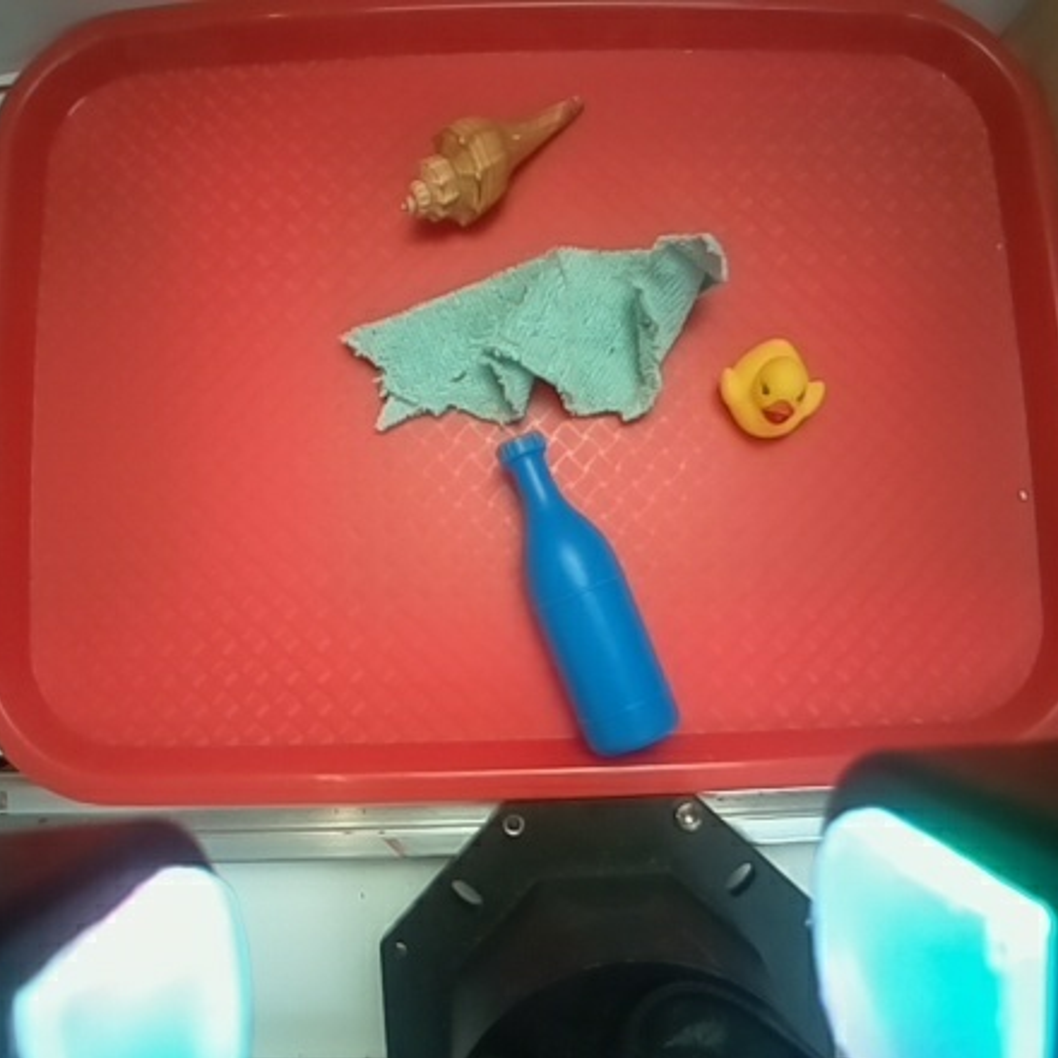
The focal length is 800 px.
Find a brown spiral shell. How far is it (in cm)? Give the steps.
Pixel: (479, 167)
Opposite edges: (456, 122), (514, 173)
Span in pixels = sqrt((514 - 456)^2 + (173 - 122)^2) = 77 px
Physical span: about 2.5 cm
Depth = focal length * physical span / span in pixels = 800 * 2.5 / 77 = 26.0 cm
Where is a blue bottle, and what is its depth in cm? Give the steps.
Pixel: (583, 592)
Opposite edges: (515, 437), (642, 749)
Span in pixels = sqrt((642 - 515)^2 + (749 - 437)^2) = 337 px
Physical span: about 10.9 cm
Depth = focal length * physical span / span in pixels = 800 * 10.9 / 337 = 25.9 cm
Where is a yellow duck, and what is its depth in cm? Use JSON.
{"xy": [770, 388], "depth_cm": 26.2}
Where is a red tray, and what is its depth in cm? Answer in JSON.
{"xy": [51, 479], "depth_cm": 28.1}
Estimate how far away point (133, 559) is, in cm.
28.0
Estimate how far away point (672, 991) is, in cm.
19.3
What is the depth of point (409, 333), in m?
0.279
